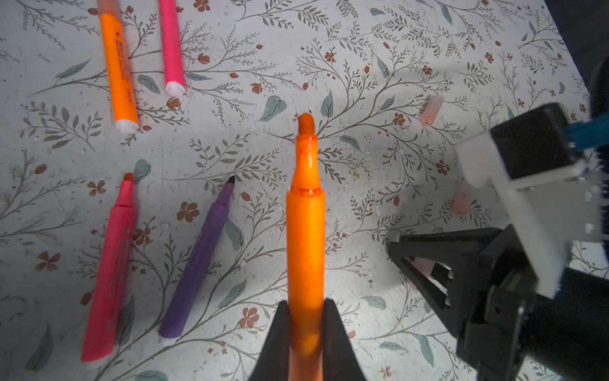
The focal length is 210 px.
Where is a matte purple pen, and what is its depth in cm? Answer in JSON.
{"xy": [193, 274], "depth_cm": 16.1}
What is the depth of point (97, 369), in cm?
14.6
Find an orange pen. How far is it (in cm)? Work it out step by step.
Position in the image: (305, 195)
Edges: (287, 247), (324, 247)
Apparent size = 324 - 287 = 37 px
Actual size ~ 1.4 cm
Distance from the camera = focal length * actual size / apparent size = 210 * 1.4 / 37 = 7.9 cm
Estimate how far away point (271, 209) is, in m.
0.197
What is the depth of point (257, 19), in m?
0.233
